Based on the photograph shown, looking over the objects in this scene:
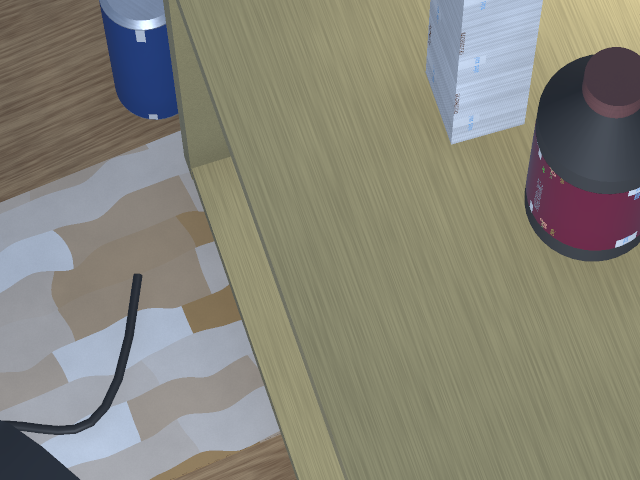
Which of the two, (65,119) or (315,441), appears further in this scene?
(65,119)

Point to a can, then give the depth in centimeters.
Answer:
[140, 56], 159.7 centimeters

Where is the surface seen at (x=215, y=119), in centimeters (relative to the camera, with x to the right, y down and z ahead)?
(-6.3, -7.3, 159.9)

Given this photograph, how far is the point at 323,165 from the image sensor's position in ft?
4.431

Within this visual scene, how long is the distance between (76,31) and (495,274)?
18.83 inches

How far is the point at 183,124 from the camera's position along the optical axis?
160.2 cm

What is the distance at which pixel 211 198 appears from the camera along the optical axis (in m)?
1.645

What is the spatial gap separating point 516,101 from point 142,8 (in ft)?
1.046

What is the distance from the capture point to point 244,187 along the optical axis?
135.0 centimetres

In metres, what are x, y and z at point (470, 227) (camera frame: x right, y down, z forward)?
(0.076, -0.006, 1.337)

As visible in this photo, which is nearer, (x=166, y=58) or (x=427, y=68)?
(x=427, y=68)

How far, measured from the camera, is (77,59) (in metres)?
1.702

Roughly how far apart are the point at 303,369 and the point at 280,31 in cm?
29.0

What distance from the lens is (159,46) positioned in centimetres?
158.8

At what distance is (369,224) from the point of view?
1338mm

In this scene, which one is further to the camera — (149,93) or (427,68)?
(149,93)

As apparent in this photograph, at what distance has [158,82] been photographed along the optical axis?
1632 mm

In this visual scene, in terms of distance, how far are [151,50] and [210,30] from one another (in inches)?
8.45
